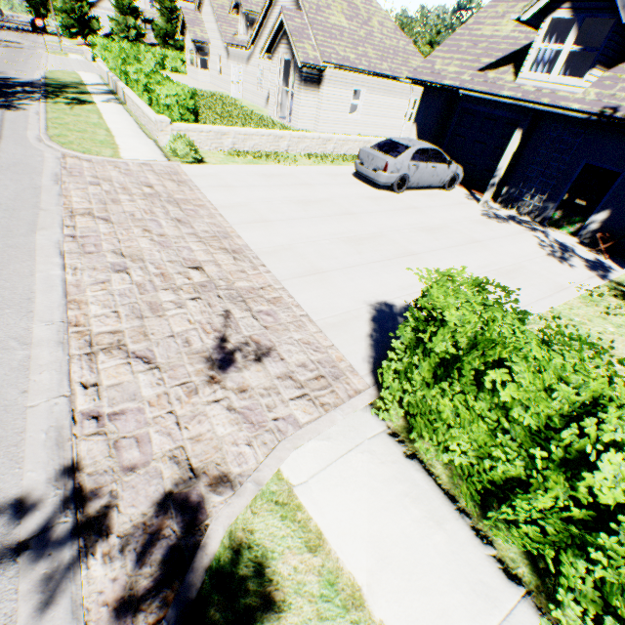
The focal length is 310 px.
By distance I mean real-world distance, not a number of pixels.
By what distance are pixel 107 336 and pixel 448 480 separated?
4.50 metres

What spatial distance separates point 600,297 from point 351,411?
7.67 metres

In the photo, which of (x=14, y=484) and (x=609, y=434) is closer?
(x=609, y=434)

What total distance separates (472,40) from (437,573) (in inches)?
683

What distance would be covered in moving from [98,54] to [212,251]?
1554 inches

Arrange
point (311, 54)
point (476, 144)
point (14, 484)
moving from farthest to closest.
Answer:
point (311, 54)
point (476, 144)
point (14, 484)

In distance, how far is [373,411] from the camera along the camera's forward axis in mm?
3738

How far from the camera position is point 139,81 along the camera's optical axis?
15.2 metres

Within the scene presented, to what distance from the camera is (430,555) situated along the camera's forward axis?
275 centimetres

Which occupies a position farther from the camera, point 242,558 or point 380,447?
point 380,447

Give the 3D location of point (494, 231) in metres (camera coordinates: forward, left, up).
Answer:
(10.07, -5.87, 2.60)

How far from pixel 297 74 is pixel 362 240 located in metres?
15.8

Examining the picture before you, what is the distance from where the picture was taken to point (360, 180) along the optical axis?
487 inches

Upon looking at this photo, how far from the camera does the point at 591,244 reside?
1063cm

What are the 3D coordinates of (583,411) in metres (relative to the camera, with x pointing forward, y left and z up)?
(2.22, -1.93, -0.70)

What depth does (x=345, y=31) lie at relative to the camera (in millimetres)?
18375

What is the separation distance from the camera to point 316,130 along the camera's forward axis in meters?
19.5

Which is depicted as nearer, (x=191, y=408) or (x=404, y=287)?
(x=191, y=408)

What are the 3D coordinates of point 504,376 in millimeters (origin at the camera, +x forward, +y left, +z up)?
(2365, -1452, -484)

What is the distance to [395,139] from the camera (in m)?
11.7

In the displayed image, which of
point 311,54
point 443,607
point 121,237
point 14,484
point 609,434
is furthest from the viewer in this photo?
point 311,54

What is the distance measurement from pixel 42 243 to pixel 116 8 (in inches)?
2253

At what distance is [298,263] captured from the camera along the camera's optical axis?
6.51 metres
